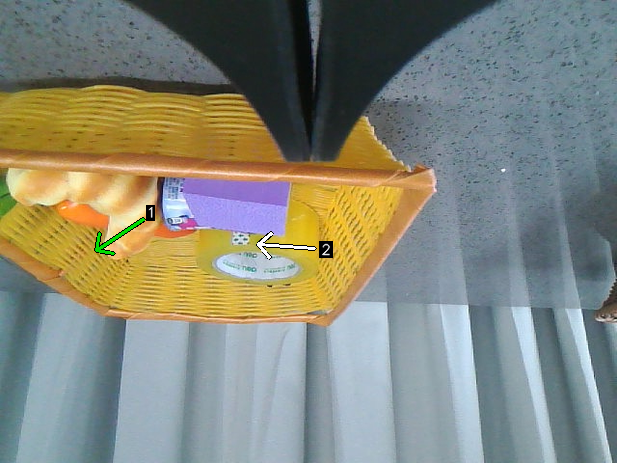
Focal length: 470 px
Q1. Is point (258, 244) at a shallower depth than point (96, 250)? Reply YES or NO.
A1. YES

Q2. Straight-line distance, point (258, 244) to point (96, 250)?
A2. 0.196 metres

